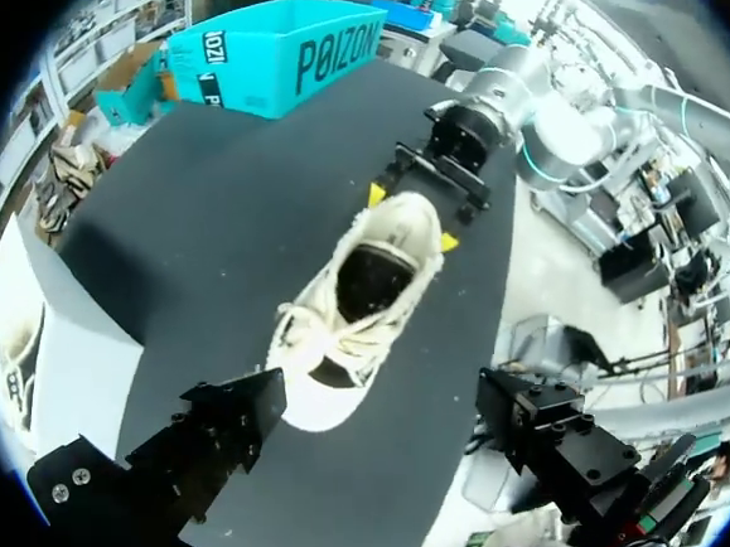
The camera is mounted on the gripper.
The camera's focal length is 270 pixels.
Is pixel (172, 259) at less than 10cm from the camera? Answer in JSON.
=> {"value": false}
What's the distance to pixel (463, 464) from the camera position, in centimeters? Answer in JSON.
=> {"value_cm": 80.8}
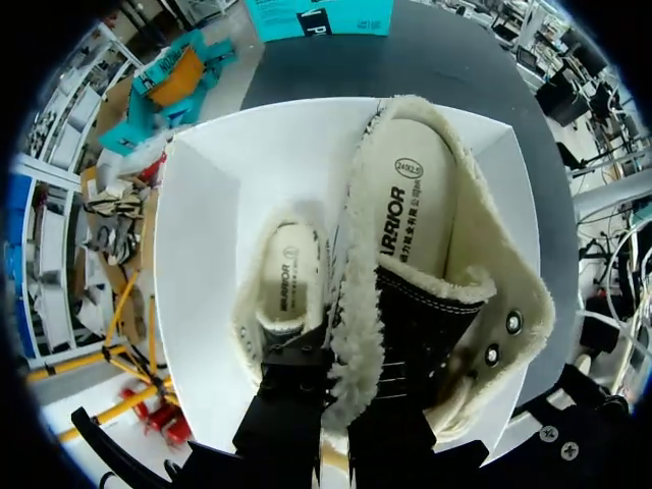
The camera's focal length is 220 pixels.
Is pixel (286, 142) at less than 40cm from the camera? Answer in JSON.
=> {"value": true}
What's the distance to pixel (255, 150) from the camera position, in centimeters? Answer in JSON.
=> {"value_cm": 17.7}
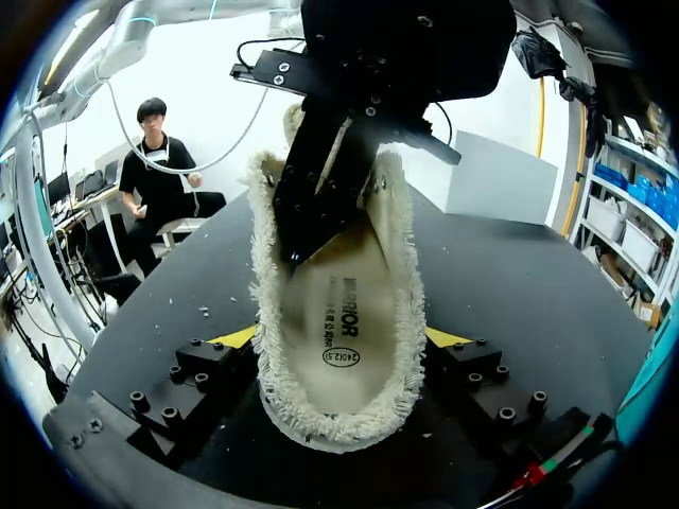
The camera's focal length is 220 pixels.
Is pixel (520, 273) at less than 50cm from the camera? Answer in JSON.
=> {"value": true}
What's the distance to pixel (225, 332) from the camera position, in centimeters? Answer in JSON.
=> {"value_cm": 12.7}
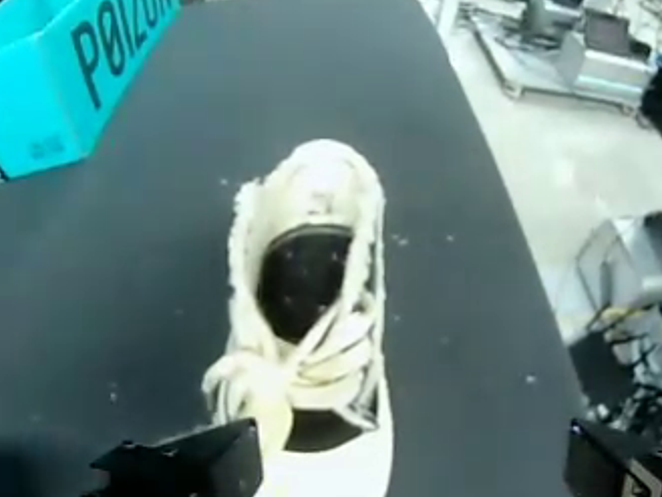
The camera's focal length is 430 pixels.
Is pixel (550, 103) at less than 100cm from the camera? Answer in JSON.
=> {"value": false}
What's the distance to pixel (411, 15) from the camera position, in centimeters? Answer in JSON.
=> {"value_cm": 60.3}
